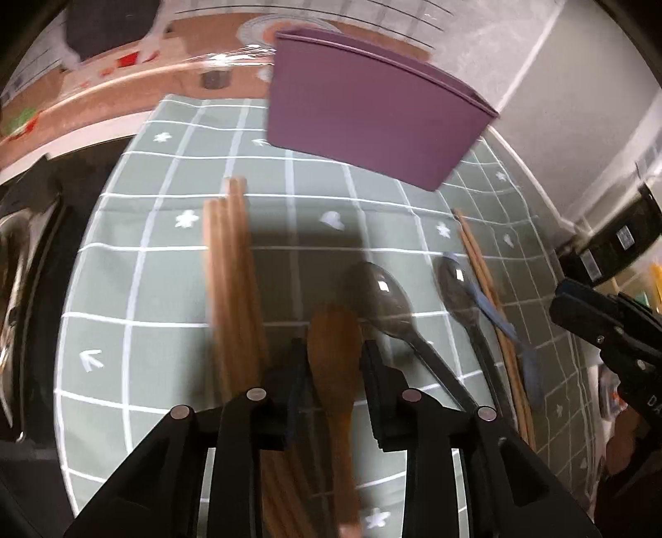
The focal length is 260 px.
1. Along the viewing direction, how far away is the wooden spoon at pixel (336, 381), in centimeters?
It's 11.2 cm away.
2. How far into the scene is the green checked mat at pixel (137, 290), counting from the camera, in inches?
Roughly 4.5 in.
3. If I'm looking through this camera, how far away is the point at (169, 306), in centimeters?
I'd estimate 11.7 cm.
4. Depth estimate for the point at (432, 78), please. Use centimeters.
Somewhere near 12.7 cm.
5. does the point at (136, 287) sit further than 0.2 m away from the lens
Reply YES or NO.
NO
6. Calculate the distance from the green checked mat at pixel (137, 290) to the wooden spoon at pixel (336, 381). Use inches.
Roughly 4.7 in.
